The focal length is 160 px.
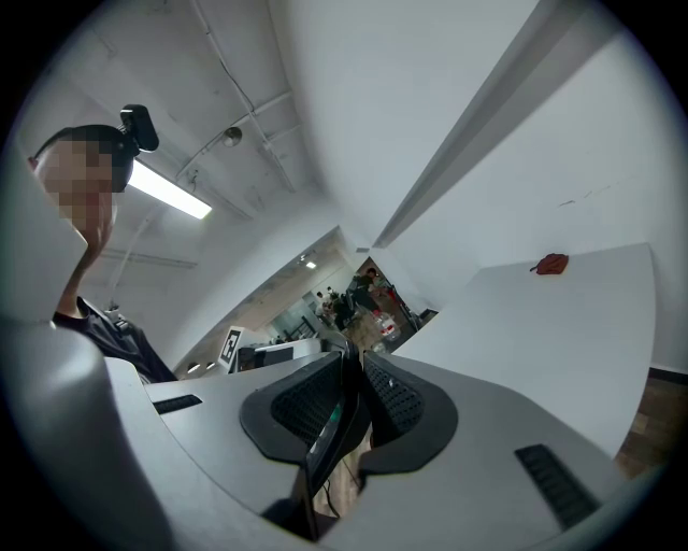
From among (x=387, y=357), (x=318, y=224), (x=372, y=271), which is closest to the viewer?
(x=387, y=357)

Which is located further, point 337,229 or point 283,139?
point 337,229

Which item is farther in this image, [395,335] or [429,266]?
[395,335]

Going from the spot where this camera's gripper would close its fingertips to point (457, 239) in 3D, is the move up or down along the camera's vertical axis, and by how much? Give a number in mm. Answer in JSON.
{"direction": "up", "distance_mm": 278}

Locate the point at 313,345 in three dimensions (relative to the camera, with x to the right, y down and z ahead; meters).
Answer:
(-0.039, 0.082, 0.172)

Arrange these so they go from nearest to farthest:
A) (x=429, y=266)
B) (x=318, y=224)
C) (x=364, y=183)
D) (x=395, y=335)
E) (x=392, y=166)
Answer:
(x=392, y=166) → (x=364, y=183) → (x=429, y=266) → (x=395, y=335) → (x=318, y=224)

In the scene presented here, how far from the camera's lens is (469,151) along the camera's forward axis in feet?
1.642

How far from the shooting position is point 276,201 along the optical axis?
8.108 ft

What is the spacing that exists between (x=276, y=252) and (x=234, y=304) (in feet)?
3.574

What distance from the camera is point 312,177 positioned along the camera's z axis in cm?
244.9

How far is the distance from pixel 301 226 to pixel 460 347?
245.4 cm

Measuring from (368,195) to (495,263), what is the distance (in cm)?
109.9

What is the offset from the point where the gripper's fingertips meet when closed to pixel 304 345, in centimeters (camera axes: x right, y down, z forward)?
(-4.3, 3.1, 6.7)

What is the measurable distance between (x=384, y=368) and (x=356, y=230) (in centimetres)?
244.7

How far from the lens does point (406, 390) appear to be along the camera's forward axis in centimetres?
6.4

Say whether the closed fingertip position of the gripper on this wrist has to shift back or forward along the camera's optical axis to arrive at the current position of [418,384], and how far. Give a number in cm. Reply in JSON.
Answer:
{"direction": "back", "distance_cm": 4.2}

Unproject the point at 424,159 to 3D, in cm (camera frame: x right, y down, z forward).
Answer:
(34.1, -51.1, 60.7)

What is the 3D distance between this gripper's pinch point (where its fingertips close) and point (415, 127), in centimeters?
81.5

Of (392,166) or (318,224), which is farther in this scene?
(318,224)

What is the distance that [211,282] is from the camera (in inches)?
90.50

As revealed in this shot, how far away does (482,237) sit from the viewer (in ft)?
2.481

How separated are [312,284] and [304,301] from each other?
0.586 meters

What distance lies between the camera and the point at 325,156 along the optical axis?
1509 mm

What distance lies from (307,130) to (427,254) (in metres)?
1.772

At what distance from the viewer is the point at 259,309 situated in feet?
15.810

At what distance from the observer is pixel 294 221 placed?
244.1cm

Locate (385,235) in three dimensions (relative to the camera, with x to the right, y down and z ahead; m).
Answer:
(0.438, -0.449, 1.866)
